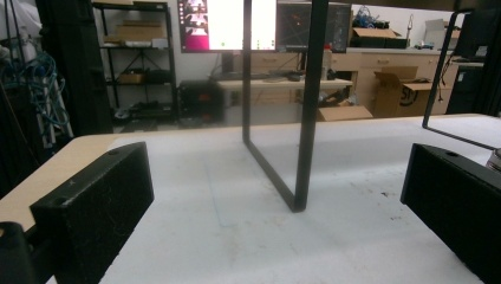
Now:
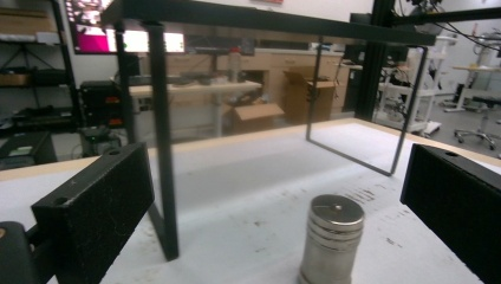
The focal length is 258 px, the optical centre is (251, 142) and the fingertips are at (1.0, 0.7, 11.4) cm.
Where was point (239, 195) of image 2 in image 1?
[356, 167]
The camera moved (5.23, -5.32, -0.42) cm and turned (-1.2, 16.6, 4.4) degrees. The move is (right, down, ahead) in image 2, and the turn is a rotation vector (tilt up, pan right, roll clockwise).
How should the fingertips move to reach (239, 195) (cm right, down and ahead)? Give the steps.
Same point in image 1: (356, 167)
Lens distortion: small
Without the rotation = (356, 167) rotated by (1.2, -16.6, -4.4) degrees = (277, 155)
Shift in y = 155 − 195 = -40 px
Pixels from centre = 155 − 142 = 13 px
Depth = (focal length × move down − pixels from centre × move ahead) ÷ shift = (258 × (-5.32) − 13 × (-0.42)) ÷ (-40) = (-1372.56 − (-5.46)) ÷ (-40) = -1367.1 ÷ (-40) = 34.2 cm
Right of the camera = (x − centre x) × depth ÷ focal length = (239 − 251) × 34.2 ÷ 258 = -1.6 cm
Down from the camera = (y − centre y) × depth ÷ focal length = (195 − 142) × 34.2 ÷ 258 = 7.0 cm
From the fingertips = (right, down, depth) − fingertips = (-1.6, 7.0, 34.2) − (1.0, 0.7, 11.4) = (-2.6, 6.3, 22.8) cm
Between the fingers? no
